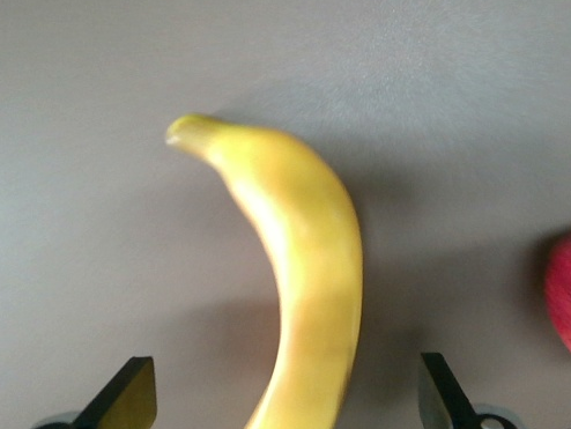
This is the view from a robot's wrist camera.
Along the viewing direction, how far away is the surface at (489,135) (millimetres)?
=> It's about 179 millimetres away.
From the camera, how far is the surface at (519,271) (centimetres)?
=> 18.6 centimetres from the camera.
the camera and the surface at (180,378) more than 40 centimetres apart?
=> no
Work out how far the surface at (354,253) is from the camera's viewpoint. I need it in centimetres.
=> Depth: 17.4 centimetres.
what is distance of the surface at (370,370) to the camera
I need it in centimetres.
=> Roughly 20.6 centimetres from the viewpoint.
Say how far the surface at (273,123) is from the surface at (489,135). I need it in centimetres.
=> roughly 9.2 centimetres
